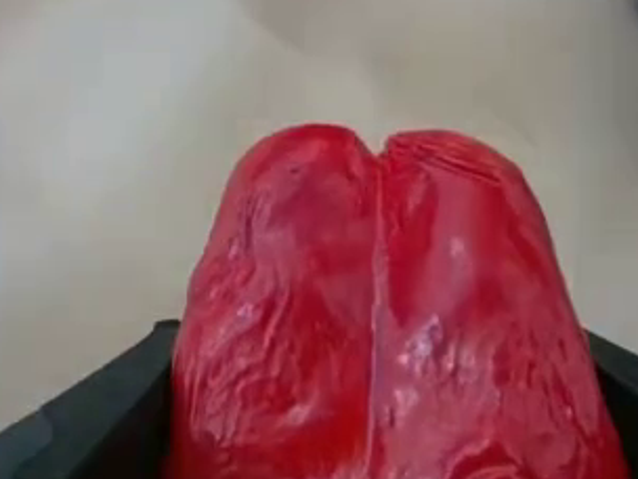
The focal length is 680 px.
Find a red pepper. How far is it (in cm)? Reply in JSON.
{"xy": [395, 471], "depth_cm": 7.3}
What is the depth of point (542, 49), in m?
0.254
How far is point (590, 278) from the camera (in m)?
0.233
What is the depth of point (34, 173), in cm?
18.3
